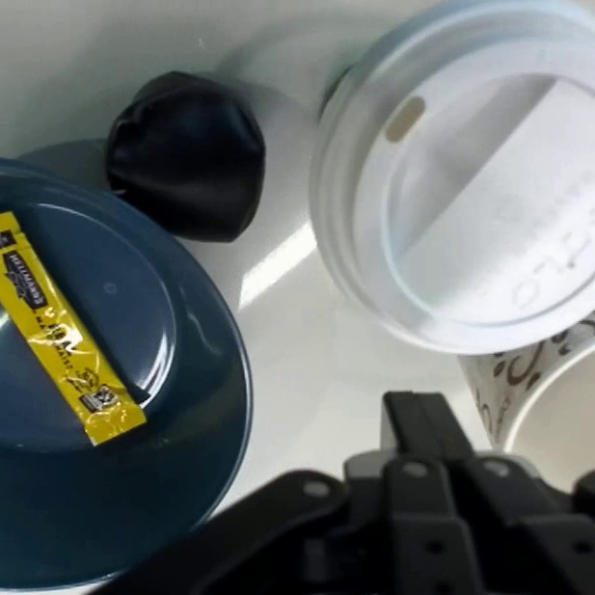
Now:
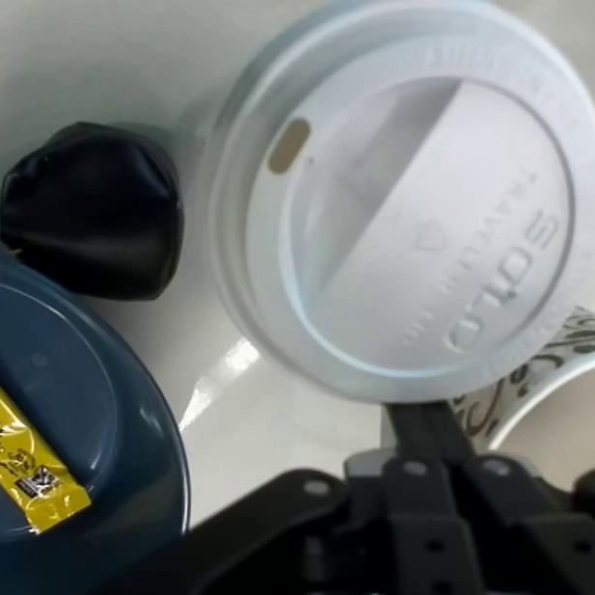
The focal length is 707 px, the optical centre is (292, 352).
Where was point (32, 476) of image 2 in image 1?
[94, 394]
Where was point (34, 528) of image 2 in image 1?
[91, 441]
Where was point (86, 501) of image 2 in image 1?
[141, 419]
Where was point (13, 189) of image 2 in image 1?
[121, 134]
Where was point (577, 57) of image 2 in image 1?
out of view
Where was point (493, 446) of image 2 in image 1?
[533, 391]
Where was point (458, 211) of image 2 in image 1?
[536, 191]
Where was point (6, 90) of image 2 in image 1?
[103, 34]
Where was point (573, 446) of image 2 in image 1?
[585, 400]
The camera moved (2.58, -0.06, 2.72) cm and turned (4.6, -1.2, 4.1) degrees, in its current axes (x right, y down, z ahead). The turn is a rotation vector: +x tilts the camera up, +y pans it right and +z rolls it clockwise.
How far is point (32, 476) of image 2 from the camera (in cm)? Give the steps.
Same point in image 1: (94, 394)
Lens distortion: small
Without the rotation = (94, 394) rotated by (-4.6, 1.2, -4.1) degrees = (114, 465)
Disparity in x = 114 − 32 = 82 px
Pixels from centre = 114 − 292 = -178 px
Depth = (focal length × move right − pixels from centre × move ahead) / disparity = (707 × 2.58 − (-178) × 2.72) / 82 = (1824.06 − (-484.16)) / 82 = 2308.22 / 82 = 28.1 cm
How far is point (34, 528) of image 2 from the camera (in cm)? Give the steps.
Same point in image 1: (91, 441)
Lens distortion: small
Without the rotation = (91, 441) rotated by (-4.6, 1.2, -4.1) degrees = (113, 512)
Disparity in x = 113 − 34 = 79 px
Pixels from centre = 113 − 292 = -179 px
Depth = (focal length × move right − pixels from centre × move ahead) / disparity = (707 × 2.58 − (-179) × 2.72) / 79 = (1824.06 − (-486.88)) / 79 = 2310.94 / 79 = 29.3 cm
